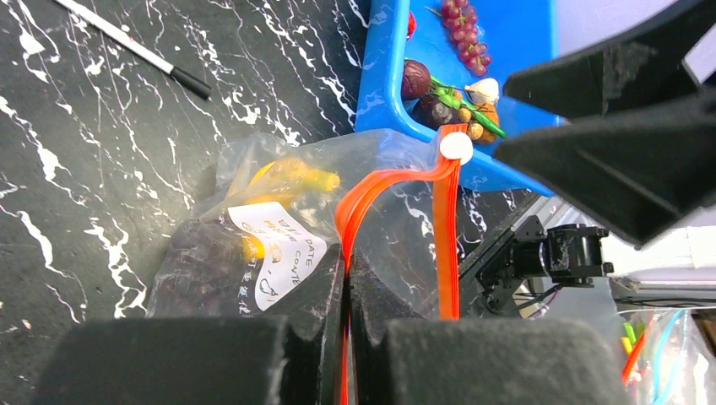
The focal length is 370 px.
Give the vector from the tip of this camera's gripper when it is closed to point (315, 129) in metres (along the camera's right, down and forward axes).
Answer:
(-0.043, -0.115, 0.308)

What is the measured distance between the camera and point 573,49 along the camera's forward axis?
64.5 centimetres

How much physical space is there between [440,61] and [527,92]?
0.41 m

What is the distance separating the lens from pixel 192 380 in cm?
3.1

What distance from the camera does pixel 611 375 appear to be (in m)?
0.03

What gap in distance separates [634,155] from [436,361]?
0.17 m

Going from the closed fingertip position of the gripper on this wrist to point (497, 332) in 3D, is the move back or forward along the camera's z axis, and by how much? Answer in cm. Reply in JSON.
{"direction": "back", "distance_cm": 11.6}

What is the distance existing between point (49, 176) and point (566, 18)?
0.77 meters

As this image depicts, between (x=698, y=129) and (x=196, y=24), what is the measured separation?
439mm

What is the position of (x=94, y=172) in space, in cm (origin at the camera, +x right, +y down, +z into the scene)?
(-23.2, -3.0, 32.7)

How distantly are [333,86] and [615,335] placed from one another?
74.4 centimetres

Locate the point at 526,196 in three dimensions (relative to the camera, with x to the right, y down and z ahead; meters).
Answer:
(0.321, -0.018, 0.666)

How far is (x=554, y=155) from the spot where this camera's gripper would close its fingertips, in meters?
0.11

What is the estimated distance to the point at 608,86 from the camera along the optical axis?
213 mm

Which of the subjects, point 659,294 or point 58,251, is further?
point 659,294

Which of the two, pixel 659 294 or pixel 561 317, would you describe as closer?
pixel 561 317

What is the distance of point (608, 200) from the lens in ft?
0.56

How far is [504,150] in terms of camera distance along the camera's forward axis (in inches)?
6.93

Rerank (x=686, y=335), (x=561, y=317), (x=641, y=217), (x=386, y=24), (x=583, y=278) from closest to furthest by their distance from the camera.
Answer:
(x=641, y=217) → (x=386, y=24) → (x=583, y=278) → (x=561, y=317) → (x=686, y=335)

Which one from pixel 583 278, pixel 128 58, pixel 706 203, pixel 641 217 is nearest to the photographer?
pixel 706 203

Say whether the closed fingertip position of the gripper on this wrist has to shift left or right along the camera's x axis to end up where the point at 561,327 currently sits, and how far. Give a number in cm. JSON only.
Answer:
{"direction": "right", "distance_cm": 2.2}

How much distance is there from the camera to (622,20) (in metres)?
0.58

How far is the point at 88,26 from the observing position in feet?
1.14

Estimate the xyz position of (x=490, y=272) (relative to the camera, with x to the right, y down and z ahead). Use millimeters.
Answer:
(217, 103, 567)

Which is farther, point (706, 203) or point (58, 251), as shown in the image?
point (58, 251)

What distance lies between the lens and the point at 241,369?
32mm

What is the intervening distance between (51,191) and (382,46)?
0.38 m
